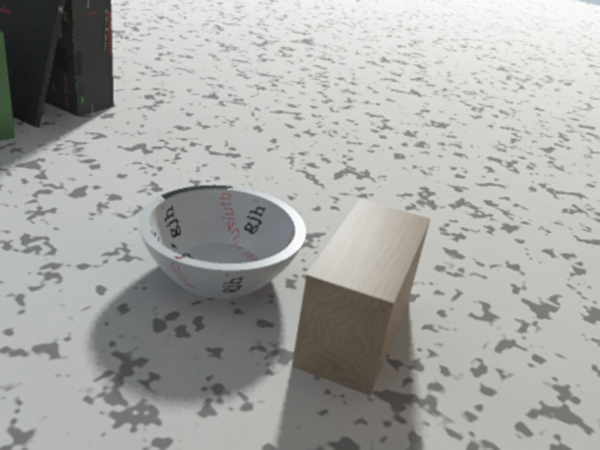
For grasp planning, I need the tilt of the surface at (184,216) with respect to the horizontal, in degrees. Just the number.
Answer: 61
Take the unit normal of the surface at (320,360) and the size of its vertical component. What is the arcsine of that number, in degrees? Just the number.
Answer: 0
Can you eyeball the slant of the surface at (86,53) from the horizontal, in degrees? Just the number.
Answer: 90
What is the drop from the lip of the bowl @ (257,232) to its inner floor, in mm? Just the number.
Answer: 25
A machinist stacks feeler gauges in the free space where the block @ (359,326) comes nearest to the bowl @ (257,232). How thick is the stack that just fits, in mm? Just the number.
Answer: 18
